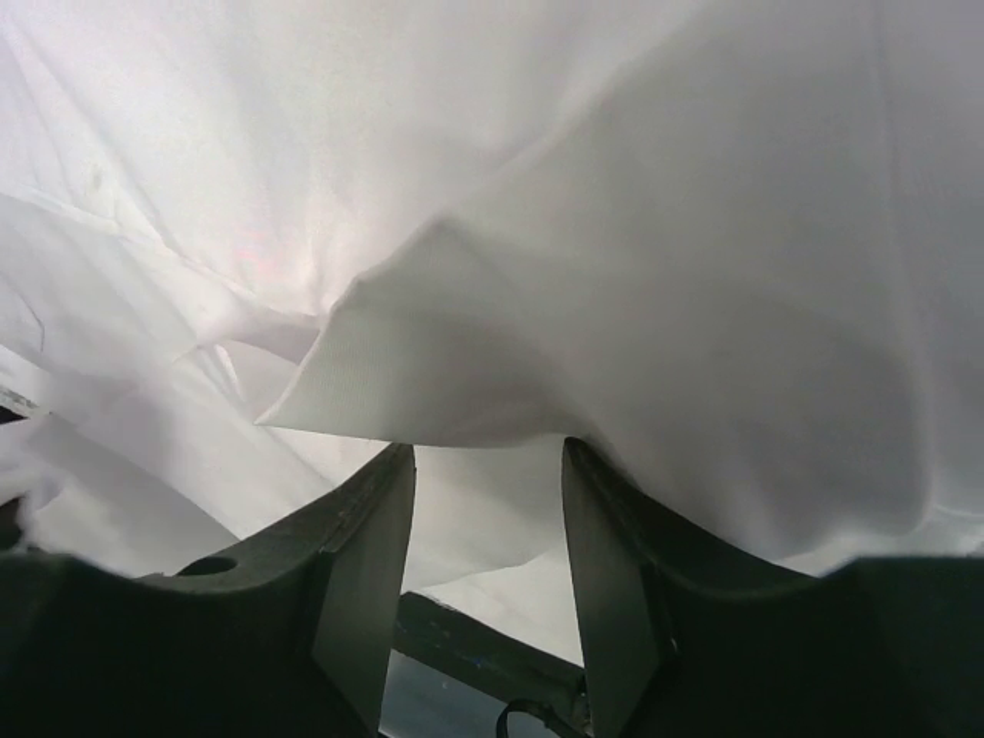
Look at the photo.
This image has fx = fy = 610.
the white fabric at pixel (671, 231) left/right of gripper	right
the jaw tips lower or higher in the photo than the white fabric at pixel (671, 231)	lower
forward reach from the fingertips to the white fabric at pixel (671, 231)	0.5cm
